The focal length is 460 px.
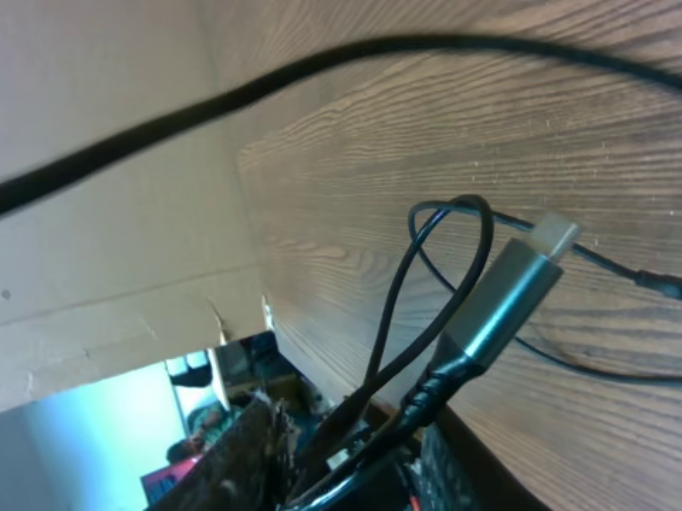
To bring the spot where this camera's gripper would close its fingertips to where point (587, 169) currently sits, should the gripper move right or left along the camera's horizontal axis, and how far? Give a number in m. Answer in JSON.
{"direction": "right", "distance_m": 0.124}

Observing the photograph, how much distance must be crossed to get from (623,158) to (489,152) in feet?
0.30

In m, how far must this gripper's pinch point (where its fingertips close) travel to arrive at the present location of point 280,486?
0.02

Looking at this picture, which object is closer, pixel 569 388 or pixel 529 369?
pixel 569 388

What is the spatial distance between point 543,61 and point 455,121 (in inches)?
3.20

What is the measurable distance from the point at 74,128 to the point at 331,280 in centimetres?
55.9

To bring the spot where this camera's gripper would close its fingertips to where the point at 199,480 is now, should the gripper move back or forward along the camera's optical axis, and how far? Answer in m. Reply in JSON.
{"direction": "back", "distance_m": 0.032}

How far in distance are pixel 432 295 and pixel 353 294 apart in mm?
173

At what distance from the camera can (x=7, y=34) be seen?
2.510 ft

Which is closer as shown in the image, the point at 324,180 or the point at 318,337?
the point at 324,180

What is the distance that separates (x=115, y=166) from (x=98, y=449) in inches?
137.87

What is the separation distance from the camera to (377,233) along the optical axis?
460mm

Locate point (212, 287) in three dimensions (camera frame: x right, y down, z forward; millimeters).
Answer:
(-258, 64, 941)

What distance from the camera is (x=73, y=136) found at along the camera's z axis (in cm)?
81.5

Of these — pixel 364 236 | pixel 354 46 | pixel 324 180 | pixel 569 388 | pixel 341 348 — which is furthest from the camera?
pixel 341 348

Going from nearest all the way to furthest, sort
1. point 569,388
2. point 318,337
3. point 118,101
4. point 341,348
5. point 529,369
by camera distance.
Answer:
point 569,388 < point 529,369 < point 341,348 < point 318,337 < point 118,101

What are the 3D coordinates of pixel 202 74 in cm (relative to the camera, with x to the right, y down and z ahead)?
(-26.6, -35.0, 89.6)

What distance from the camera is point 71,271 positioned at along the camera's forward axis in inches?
33.05

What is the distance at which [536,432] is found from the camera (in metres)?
0.32

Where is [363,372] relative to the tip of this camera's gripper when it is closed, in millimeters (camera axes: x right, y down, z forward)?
(25, 115, 493)

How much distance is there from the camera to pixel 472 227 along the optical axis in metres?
0.33

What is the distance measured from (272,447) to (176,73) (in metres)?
0.93

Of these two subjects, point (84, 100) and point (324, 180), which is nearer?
point (324, 180)

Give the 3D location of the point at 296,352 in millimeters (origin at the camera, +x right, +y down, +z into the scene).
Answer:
(-83, 182, 868)

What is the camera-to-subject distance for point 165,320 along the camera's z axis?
0.91 metres

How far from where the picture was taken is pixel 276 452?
0.269 feet

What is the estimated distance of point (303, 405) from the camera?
3.76 metres
